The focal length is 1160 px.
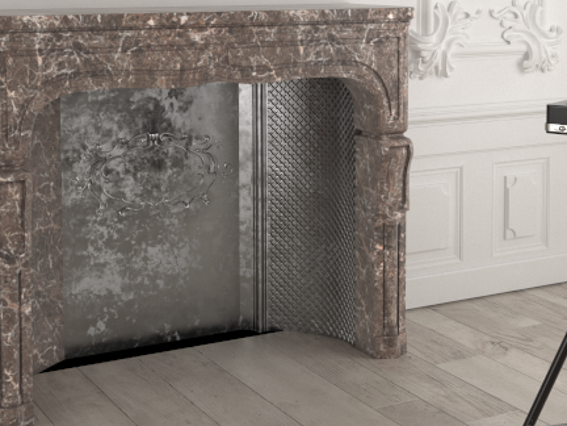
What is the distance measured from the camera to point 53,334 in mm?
4169

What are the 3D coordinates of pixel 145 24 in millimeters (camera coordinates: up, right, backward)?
(575, -424, -3522)

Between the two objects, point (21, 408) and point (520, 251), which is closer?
point (21, 408)

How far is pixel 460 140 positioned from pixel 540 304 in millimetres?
755

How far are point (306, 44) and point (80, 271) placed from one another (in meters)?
1.17

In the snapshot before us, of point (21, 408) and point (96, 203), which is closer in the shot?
point (21, 408)

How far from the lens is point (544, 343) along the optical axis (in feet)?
14.2

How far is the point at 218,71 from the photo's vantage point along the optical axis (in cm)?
368

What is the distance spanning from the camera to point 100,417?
3710 millimetres

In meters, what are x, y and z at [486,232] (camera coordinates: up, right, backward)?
(-0.08, 0.85, -4.89)

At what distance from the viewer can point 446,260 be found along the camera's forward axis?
15.8ft

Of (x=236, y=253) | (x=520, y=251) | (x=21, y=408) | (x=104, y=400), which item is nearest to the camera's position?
(x=21, y=408)

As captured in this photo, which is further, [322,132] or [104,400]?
[322,132]

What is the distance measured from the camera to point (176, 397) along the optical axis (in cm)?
386

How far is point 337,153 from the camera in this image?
427 centimetres

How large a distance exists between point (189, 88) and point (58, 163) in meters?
0.55

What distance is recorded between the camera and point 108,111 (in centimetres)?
414

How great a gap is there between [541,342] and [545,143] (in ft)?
3.22

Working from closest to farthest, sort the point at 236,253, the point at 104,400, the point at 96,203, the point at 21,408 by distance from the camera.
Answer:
1. the point at 21,408
2. the point at 104,400
3. the point at 96,203
4. the point at 236,253

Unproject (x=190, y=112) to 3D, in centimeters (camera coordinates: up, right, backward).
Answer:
(37, -34, -429)

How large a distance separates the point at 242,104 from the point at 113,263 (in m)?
0.75

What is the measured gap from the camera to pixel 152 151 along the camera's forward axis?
13.9 feet

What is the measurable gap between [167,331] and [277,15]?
4.39 ft
